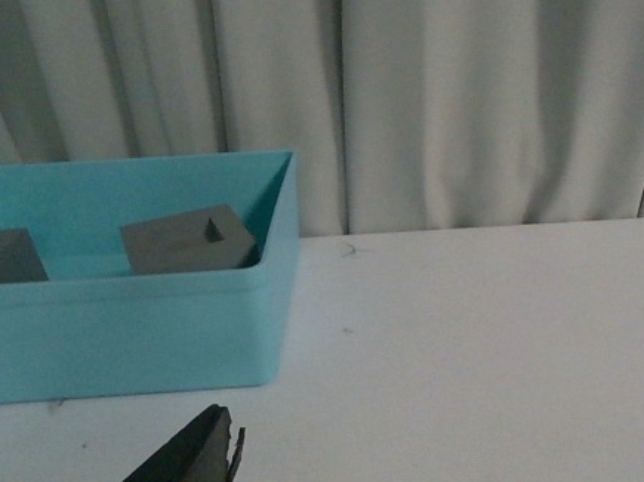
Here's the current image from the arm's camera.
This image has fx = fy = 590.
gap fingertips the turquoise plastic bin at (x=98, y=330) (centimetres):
35.1
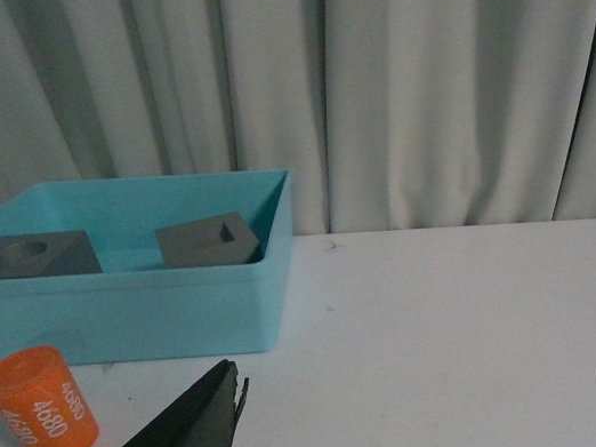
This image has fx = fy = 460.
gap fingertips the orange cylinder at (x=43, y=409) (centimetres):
31.7
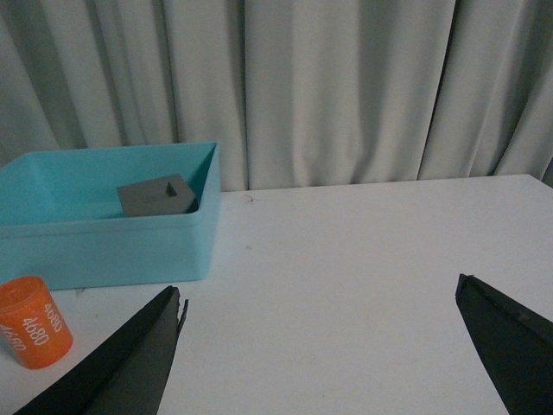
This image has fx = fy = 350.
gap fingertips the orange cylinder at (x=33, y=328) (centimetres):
31.9
